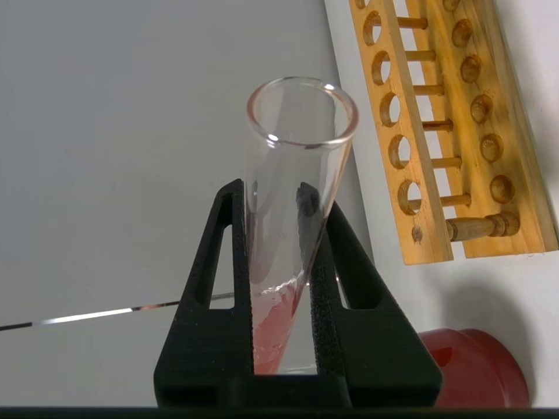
range to the red tube at x=287, y=232 - 3.8 inches
pixel x=126, y=92 depth from viewpoint - 16.3 inches
closer one (pixel x=119, y=18, pixel x=7, y=271) - pixel x=7, y=271
pixel x=103, y=234 vs pixel x=273, y=60 closest - pixel x=103, y=234
Euclidean distance pixel x=103, y=234 to the red tube at x=287, y=232 - 13.6 inches
